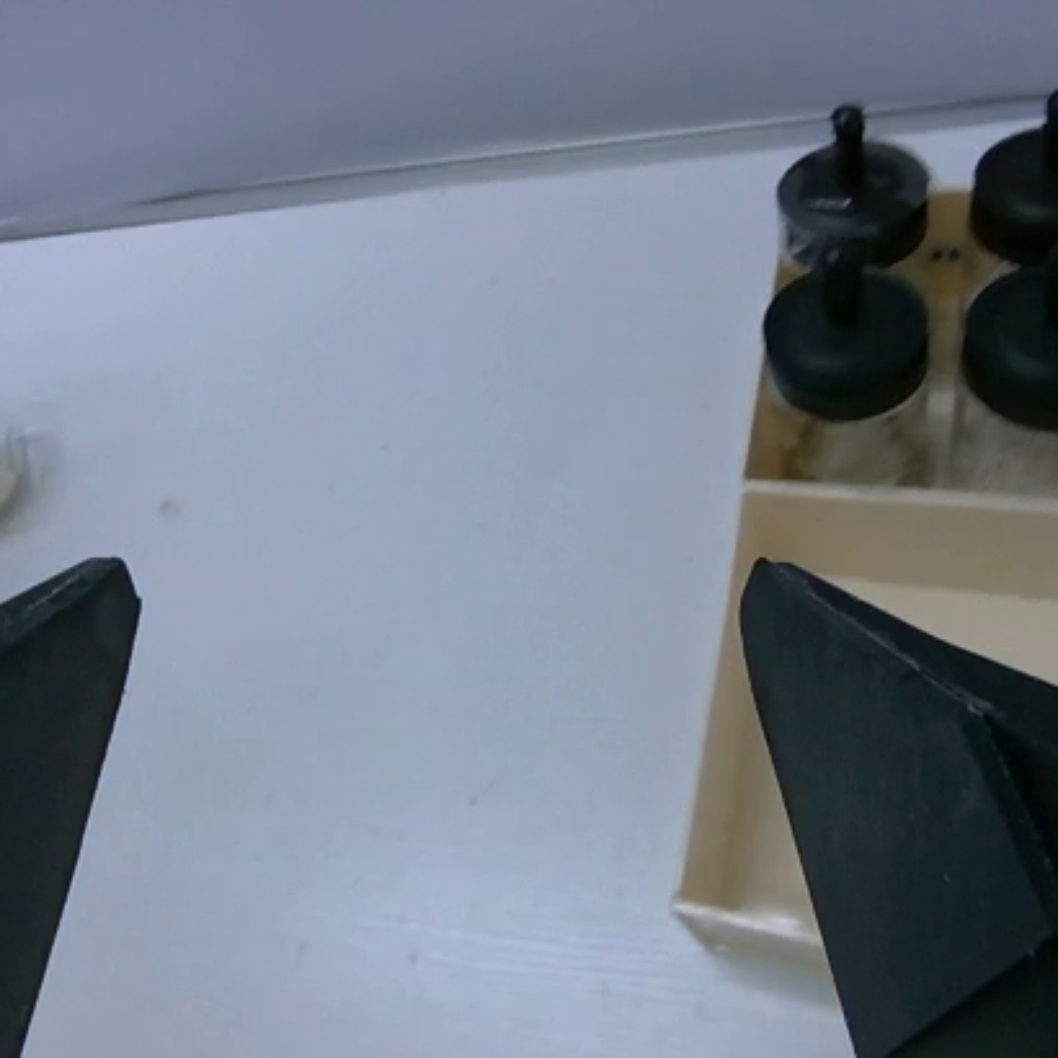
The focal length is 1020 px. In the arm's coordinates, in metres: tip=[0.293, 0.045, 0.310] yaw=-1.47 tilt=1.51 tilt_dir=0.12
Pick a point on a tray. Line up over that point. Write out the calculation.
Tray: at (907, 530)
Spot straight below the gripper: (684, 933)
Gap right in the picture ~ 0.107 m
Gap up in the picture ~ 0.140 m
Picture right, in the arm's axes = (cos(yaw), sin(yaw)) = (cos(-1.47), sin(-1.47)) = (0.101, -0.995)
Picture up, in the arm's axes = (-sin(yaw), cos(yaw)) = (0.995, 0.101)
Move = gap right * picture right + gap up * picture up = 0.107 * (0.101, -0.995) + 0.140 * (0.995, 0.101) = (0.150, -0.092) m
Target = tip + move = (0.293, 0.045) + (0.150, -0.092) = (0.443, -0.047) m
Distance to move = sqrt(0.150**2 + (-0.092)**2) = 0.176 m
Lined up before the move (within 0.02 m)? 0.176 >= 0.02, so no
